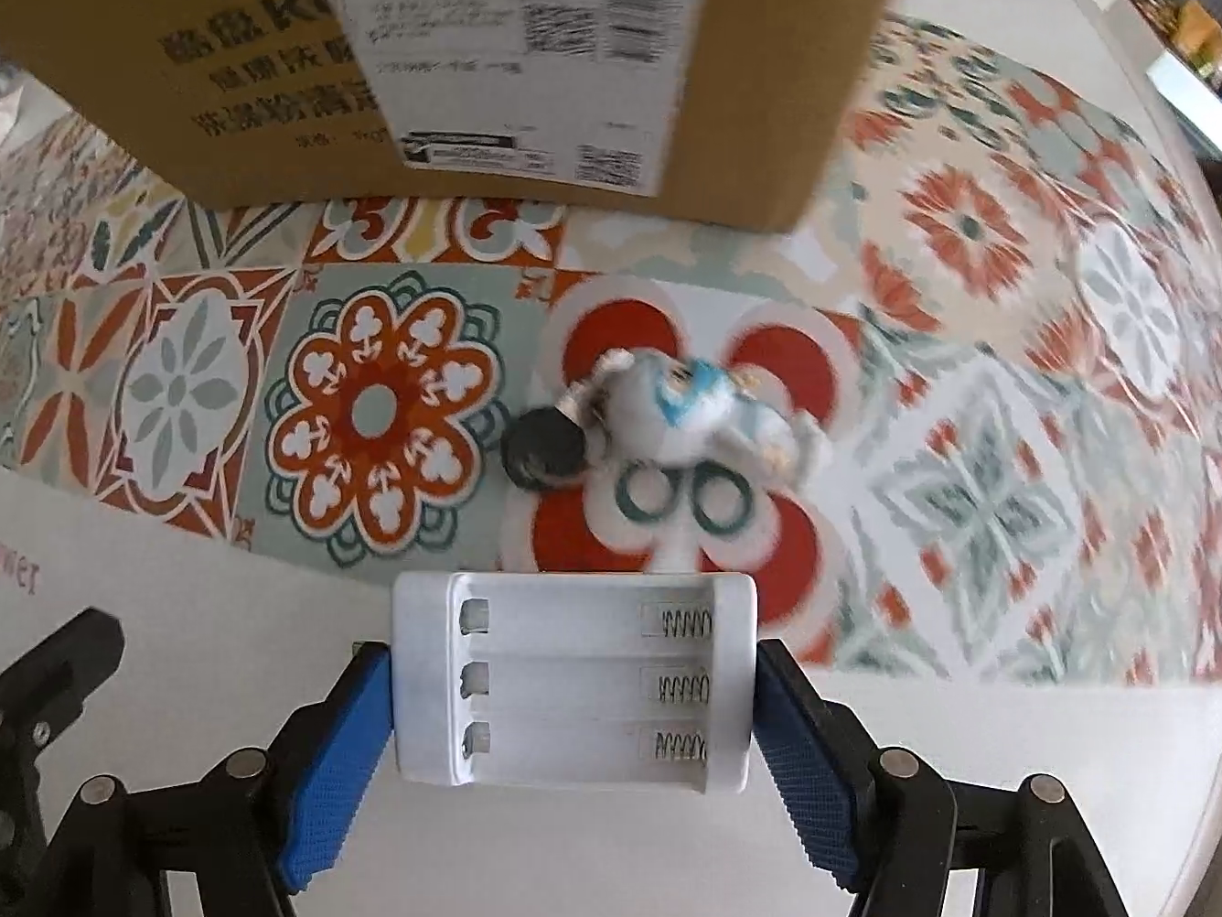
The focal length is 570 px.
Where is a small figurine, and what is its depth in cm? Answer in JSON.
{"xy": [666, 412], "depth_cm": 11.9}
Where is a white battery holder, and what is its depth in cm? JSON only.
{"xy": [524, 680], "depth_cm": 10.9}
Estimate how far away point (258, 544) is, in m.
0.156
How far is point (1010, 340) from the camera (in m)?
0.134
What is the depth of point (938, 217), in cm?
14.2
